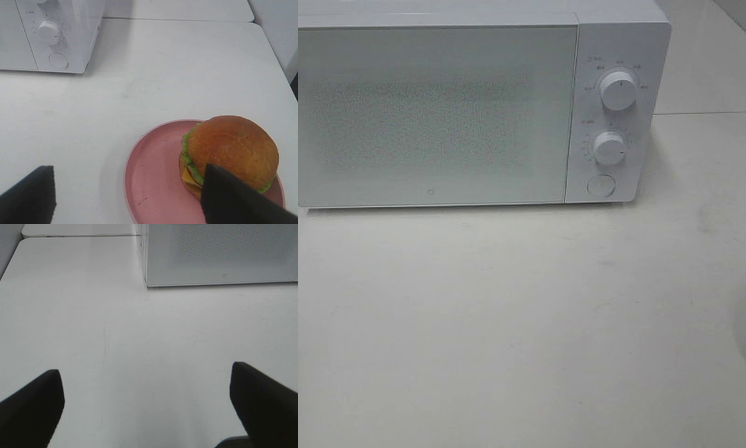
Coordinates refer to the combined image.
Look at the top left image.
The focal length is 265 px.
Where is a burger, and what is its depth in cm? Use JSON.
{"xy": [232, 149], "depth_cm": 29.9}
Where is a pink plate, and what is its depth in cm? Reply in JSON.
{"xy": [152, 184], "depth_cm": 38.3}
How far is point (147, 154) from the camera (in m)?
0.41
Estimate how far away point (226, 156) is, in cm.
29.9
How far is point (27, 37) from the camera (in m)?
0.48
